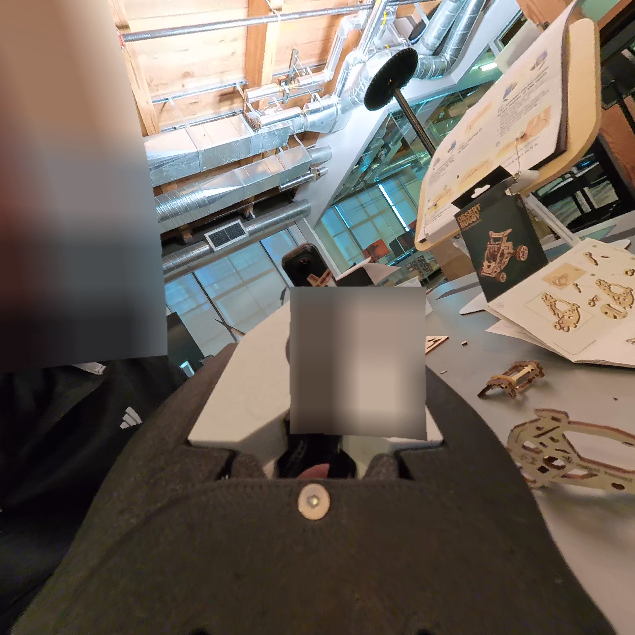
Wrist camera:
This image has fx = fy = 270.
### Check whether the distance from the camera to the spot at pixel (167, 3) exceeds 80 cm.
yes

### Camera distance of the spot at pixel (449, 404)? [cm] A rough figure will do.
7 cm

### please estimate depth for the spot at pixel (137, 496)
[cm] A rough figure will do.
5 cm

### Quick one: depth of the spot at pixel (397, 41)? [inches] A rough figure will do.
118 in

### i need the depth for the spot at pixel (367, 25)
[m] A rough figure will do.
2.59 m

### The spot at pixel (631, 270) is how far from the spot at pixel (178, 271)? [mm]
5175 mm

